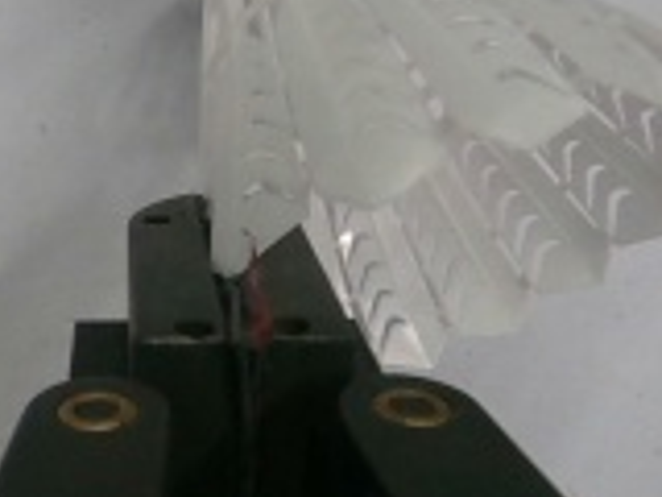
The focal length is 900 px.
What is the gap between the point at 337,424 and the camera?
81 millimetres

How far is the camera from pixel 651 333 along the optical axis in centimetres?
16.0

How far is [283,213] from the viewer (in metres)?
0.10

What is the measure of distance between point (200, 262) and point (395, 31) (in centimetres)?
3.3

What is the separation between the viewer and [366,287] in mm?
122

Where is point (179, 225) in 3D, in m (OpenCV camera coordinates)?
(-0.019, -0.003, 0.112)

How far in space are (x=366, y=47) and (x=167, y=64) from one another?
50mm

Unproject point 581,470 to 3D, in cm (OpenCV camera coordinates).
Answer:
(3.8, 3.5, 14.8)

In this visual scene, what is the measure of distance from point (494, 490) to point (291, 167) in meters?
0.04

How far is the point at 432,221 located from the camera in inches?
4.83

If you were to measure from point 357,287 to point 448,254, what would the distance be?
0.041 ft

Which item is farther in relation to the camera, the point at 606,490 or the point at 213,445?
the point at 606,490

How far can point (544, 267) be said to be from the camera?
120 mm

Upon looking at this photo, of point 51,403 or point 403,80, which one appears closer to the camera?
point 51,403

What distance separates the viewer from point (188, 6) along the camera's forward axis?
148mm

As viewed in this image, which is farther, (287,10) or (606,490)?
(606,490)

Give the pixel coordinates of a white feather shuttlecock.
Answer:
(436, 97)

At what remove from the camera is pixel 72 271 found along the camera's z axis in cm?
12.7
